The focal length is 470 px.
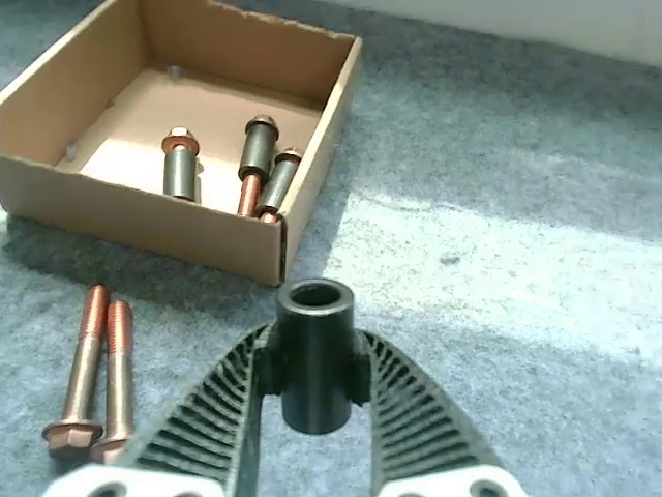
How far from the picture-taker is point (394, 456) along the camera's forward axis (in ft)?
0.262

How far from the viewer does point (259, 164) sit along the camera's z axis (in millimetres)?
261

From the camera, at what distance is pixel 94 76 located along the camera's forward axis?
27.7 cm

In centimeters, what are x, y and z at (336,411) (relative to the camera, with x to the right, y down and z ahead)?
(-0.1, 3.8, 11.0)

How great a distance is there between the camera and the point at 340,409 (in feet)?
0.363

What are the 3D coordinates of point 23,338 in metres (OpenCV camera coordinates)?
(-0.141, 0.039, 0.206)

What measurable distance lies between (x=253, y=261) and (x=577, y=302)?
0.173 metres

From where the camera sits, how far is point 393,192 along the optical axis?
0.285 metres

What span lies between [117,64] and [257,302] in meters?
0.185

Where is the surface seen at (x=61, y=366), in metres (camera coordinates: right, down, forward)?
(-0.121, 0.050, 0.201)

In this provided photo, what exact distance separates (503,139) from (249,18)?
18.6 cm

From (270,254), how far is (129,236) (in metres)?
0.074

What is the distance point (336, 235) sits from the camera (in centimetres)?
26.0

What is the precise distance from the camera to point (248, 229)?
204mm

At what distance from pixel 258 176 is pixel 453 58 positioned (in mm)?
215

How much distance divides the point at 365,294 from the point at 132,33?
227mm

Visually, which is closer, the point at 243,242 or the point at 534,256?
the point at 243,242

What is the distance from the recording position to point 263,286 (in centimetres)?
23.6

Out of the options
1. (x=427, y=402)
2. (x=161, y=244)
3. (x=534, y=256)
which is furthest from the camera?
(x=534, y=256)

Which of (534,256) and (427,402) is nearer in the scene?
(427,402)

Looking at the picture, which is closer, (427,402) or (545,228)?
(427,402)

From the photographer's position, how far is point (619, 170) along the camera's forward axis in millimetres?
322

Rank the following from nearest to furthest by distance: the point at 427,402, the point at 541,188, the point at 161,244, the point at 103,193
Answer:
the point at 427,402 → the point at 103,193 → the point at 161,244 → the point at 541,188
